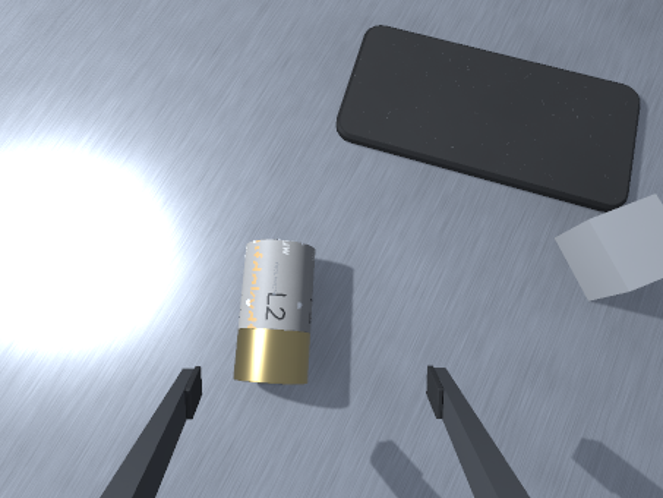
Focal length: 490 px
Question: Lateral offset direction of the battery relative to the TCP: left or right?
(A) left (B) right
Answer: (A)

Question: The block: how far in front of the fingers, along the direction the hand points?
(A) 4.1 cm (B) 6.0 cm
Answer: (B)

Question: From the tips of the fingers, how far forward along the approach axis is the battery?
(A) 8.6 cm (B) 5.1 cm
Answer: (B)

Question: Would the phone remain out ahead of the end effector after it moves 21 cm forward?
(A) No (B) Yes
Answer: (A)

Question: Move the jaws to point at the phone: how far each way?
(A) 9.6 cm to the left, then 8.3 cm up (B) 9.6 cm to the right, then 8.3 cm down (C) 9.6 cm to the left, then 8.3 cm down (D) 9.6 cm to the right, then 8.3 cm up
Answer: (D)

Question: Which direction and how far sideways to align the fingertips with the block?
(A) 13.6 cm to the right (B) 13.6 cm to the left
Answer: (A)

